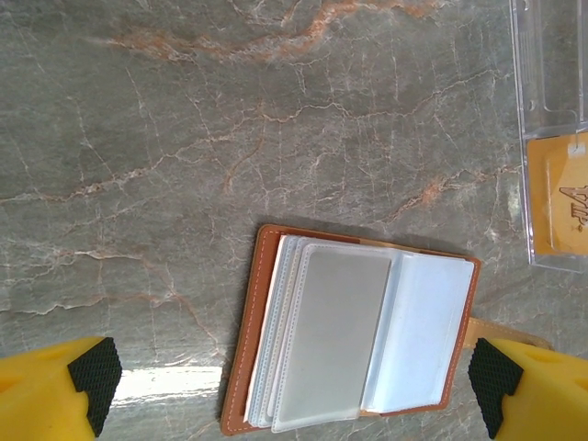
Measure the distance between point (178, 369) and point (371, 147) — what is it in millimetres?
145

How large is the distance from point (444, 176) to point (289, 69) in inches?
4.56

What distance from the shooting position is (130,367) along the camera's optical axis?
153 millimetres

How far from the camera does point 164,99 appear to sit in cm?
14.3

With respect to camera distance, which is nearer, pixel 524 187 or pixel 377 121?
pixel 377 121

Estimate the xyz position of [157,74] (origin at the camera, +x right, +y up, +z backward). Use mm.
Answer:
(-52, 57, -141)

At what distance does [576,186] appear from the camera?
0.24m

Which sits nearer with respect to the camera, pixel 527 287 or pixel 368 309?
pixel 368 309

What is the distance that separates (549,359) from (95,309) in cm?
15.0

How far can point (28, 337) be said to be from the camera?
13.5cm

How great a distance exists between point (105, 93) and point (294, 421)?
0.17m

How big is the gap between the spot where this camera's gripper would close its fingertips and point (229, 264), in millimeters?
79

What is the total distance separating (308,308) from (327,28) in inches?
5.26

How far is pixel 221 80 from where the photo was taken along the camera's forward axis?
5.98 inches

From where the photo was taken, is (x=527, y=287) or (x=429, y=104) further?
(x=527, y=287)

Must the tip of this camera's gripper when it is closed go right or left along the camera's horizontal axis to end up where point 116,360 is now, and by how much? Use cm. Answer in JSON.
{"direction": "left", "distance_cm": 4.6}

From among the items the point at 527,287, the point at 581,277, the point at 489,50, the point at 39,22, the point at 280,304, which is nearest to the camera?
the point at 39,22

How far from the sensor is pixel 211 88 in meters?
0.15

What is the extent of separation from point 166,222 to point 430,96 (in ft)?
0.52

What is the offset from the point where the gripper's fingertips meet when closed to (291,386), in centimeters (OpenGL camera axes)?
(0.0, -4.7, -8.5)

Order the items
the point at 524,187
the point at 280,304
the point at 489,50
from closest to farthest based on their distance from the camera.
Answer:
1. the point at 280,304
2. the point at 489,50
3. the point at 524,187

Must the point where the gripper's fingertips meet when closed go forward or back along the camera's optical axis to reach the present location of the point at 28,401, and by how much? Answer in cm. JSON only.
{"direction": "back", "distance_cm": 3.0}

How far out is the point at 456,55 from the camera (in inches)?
8.17

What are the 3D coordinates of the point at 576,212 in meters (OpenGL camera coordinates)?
(0.195, 0.006, -0.243)

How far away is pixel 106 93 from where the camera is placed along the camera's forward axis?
13.4 centimetres

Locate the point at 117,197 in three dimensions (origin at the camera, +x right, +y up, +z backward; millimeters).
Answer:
(-68, 10, -141)

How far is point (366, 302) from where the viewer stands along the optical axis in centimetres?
19.1
